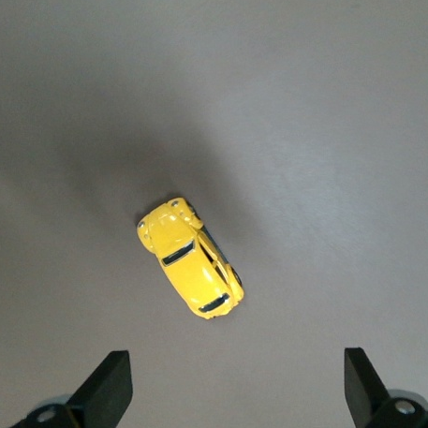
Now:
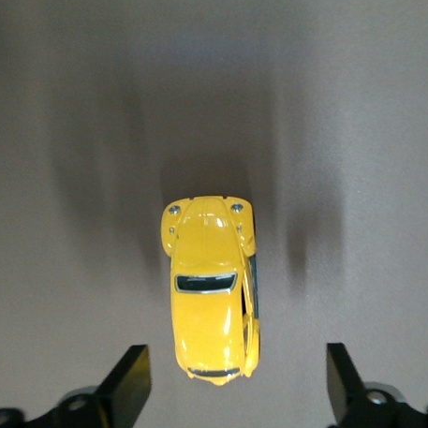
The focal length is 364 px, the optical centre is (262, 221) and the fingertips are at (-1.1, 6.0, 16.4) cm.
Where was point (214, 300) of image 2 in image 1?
[188, 260]
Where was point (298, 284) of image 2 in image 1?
[241, 231]
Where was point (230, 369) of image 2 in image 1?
[223, 295]
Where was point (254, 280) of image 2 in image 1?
[212, 240]
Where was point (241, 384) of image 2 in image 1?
[242, 308]
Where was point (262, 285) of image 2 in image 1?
[220, 242]
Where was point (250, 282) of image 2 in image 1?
[208, 242]
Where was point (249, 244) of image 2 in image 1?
[193, 220]
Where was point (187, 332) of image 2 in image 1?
[185, 287]
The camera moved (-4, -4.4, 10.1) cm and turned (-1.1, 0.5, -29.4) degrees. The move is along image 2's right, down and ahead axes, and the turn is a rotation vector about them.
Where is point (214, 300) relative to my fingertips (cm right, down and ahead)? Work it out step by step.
Same point in image 1: (188, 260)
Lens distortion: small
Without the rotation = (188, 260) rotated by (1.1, -0.5, 29.4) degrees = (177, 211)
Shift in y = 211 - 300 = -89 px
Pixels from centre = 211 - 221 = -10 px
Depth = (focal length * move down - pixels from centre * move ahead) / shift = (364 * (-4.4) - (-10) * 10.1) / (-89) = (-1601.6 - (-101)) / (-89) = -1500.6 / (-89) = 16.9 cm
Right of the camera = (x - centre x) * depth / focal length = (214 - 262) * 16.9 / 364 = -2.2 cm
Down from the camera = (y - centre y) * depth / focal length = (300 - 221) * 16.9 / 364 = 3.7 cm
Offset = (right, down, depth) - fingertips = (-2.2, 3.7, 16.9) - (-1.1, 6.0, 16.4) = (-1.1, -2.3, 0.5) cm
Between the fingers? no
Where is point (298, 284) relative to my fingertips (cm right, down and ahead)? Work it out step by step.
Same point in image 1: (241, 231)
Lens distortion: small
Without the rotation = (241, 231) rotated by (1.1, -0.5, 29.4) degrees = (237, 212)
Shift in y = 212 - 284 = -72 px
Pixels from centre = 212 - 221 = -9 px
Depth = (focal length * move down - pixels from centre * move ahead) / shift = (364 * (-4.4) - (-9) * 10.1) / (-72) = (-1601.6 - (-90.9)) / (-72) = -1510.7 / (-72) = 21.0 cm
Right of the camera = (x - centre x) * depth / focal length = (298 - 262) * 21.0 / 364 = 2.1 cm
Down from the camera = (y - centre y) * depth / focal length = (284 - 221) * 21.0 / 364 = 3.6 cm
Offset = (right, down, depth) - fingertips = (2.1, 3.6, 21.0) - (-1.1, 6.0, 16.4) = (3.2, -2.4, 4.6) cm
Between the fingers? no
